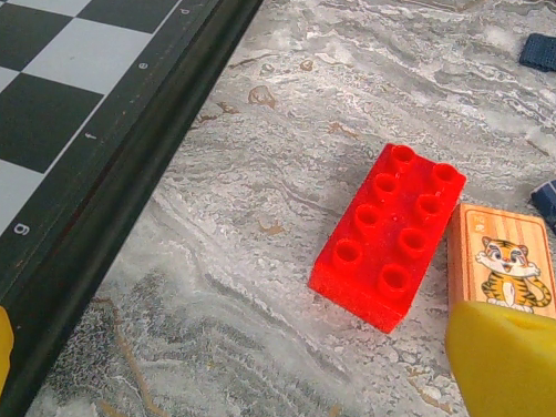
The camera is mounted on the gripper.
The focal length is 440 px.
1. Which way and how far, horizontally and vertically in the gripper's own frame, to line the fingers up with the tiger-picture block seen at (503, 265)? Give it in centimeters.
9.4 cm right / 2.1 cm down
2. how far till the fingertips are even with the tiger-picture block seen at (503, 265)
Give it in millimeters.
about 49 mm
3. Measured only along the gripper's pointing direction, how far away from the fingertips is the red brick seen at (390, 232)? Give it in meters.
about 0.056 m
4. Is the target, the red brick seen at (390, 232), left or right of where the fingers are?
right
